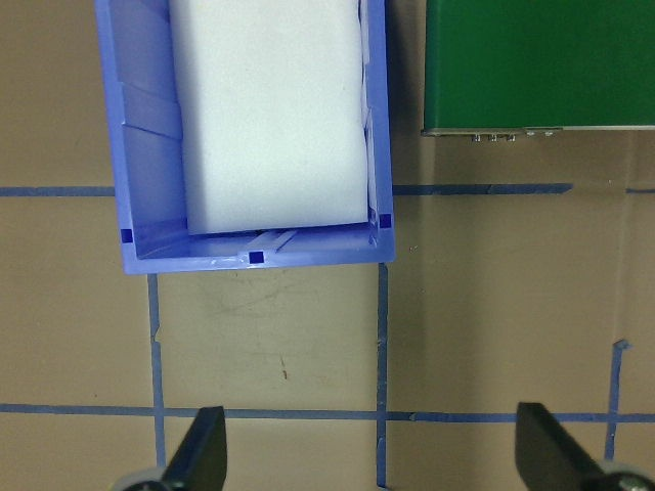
What depth would a depth sensor at the camera report for the spot at pixel [430, 342]? No need to be exact. Answer in a sentence. I'd say 48 centimetres.
What depth would a depth sensor at the camera report for the spot at pixel [594, 169]? No need to be exact. Answer in a sentence. I'd say 45 centimetres.
What depth would a depth sensor at the camera report for the spot at pixel [308, 212]? No need to be exact. Answer in a sentence. I'd say 44 centimetres.
What depth would a depth sensor at the camera report for the spot at pixel [89, 340]? No need to be exact. Answer in a sentence. I'd say 50 centimetres.
What depth would a depth sensor at the camera report for the spot at pixel [527, 19]? No need to be exact. Answer in a sentence. I'd say 38 centimetres.
What depth would a depth sensor at the camera report for the spot at pixel [627, 409]? No need to be exact. Answer in a sentence. I'd say 48 centimetres.
Estimate how far the spot at pixel [101, 450] lies from the spot at pixel [308, 212] in the physical scene. No need to be exact. Tell me briefly. Around 35 centimetres.
